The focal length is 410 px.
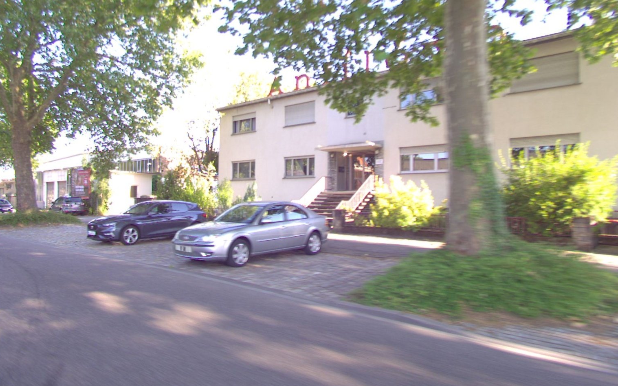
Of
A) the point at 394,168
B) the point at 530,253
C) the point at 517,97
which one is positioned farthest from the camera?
the point at 394,168

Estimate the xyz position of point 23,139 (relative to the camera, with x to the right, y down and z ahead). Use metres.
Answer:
(-15.04, -2.75, 20.22)

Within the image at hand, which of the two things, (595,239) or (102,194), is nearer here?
(595,239)

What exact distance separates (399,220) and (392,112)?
26.5ft

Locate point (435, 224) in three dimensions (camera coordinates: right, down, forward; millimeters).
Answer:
(4728, 1150, 15748)

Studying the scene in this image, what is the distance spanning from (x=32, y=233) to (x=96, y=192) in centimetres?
1624

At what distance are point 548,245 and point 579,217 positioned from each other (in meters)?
6.49

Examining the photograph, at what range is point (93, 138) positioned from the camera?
2647cm

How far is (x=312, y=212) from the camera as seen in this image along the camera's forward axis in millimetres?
11169

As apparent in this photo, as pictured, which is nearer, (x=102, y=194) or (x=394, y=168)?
(x=394, y=168)

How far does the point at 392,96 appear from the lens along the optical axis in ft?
70.0

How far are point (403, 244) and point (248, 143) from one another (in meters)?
17.7

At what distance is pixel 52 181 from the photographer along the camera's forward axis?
6319 cm

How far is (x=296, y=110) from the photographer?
998 inches

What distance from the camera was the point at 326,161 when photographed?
2379 cm

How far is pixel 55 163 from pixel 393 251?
218 feet

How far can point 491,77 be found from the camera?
7007 mm

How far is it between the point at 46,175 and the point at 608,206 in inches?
2899

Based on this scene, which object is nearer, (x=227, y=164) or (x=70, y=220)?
(x=70, y=220)

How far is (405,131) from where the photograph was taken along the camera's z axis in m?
20.9

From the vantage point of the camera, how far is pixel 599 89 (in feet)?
53.3

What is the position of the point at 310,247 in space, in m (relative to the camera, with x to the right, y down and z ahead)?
(0.03, 1.40, 10.87)

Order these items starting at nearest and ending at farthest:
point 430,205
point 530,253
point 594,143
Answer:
point 530,253 → point 430,205 → point 594,143
